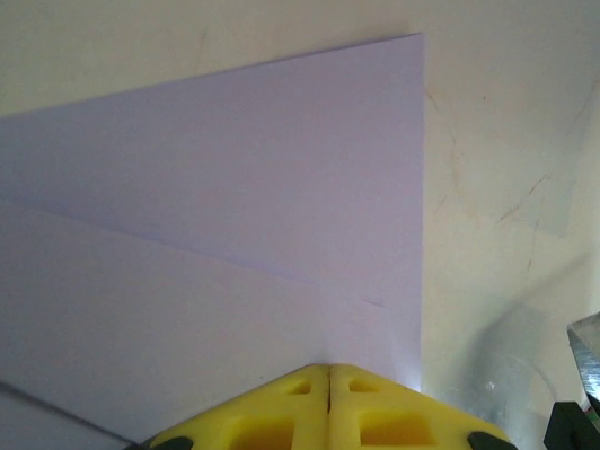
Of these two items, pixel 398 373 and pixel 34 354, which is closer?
pixel 34 354

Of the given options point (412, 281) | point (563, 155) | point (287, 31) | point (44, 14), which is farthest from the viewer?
point (563, 155)

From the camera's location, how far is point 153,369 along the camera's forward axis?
0.07m

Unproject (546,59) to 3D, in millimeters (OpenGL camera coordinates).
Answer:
(76, 51, -132)

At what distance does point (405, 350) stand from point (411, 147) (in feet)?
0.18

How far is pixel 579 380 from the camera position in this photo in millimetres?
323

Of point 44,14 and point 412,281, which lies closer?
point 44,14

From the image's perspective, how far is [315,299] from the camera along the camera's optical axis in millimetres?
86

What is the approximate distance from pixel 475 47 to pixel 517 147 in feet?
0.14

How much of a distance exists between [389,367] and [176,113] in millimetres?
85

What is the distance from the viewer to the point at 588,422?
0.536 feet

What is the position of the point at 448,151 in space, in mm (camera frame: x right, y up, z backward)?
(36, 18, -105)

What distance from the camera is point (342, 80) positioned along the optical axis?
2.98 inches

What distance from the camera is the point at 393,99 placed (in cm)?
8.6

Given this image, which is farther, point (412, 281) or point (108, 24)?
point (412, 281)

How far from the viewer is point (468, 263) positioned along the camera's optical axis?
0.13 m

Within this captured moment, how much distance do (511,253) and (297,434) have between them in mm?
117

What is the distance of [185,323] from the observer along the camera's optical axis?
6.7 cm

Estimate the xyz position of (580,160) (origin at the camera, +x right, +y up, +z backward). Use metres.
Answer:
(0.120, 0.027, -0.182)

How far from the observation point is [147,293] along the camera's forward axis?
0.201 feet

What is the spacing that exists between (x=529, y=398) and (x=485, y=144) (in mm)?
173

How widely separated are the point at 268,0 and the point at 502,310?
0.14m

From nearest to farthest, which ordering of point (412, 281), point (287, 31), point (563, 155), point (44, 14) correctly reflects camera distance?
point (44, 14)
point (287, 31)
point (412, 281)
point (563, 155)
